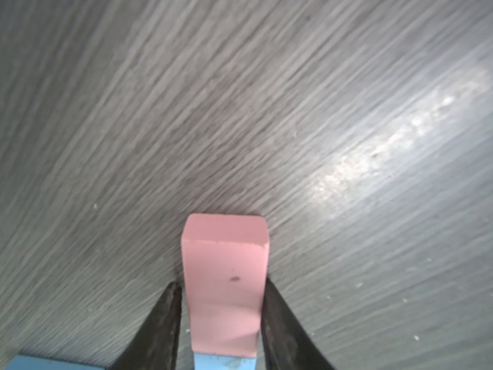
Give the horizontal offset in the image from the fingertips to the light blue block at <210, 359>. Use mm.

Left by 3 mm.

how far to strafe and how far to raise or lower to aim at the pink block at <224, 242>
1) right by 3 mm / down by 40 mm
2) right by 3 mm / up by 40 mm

2) right by 3 mm / up by 40 mm

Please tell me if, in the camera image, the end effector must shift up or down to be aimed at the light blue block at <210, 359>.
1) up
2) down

2) down

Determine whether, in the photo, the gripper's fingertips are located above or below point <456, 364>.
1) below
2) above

2) above

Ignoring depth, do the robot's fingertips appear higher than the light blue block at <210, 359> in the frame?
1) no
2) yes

2) yes

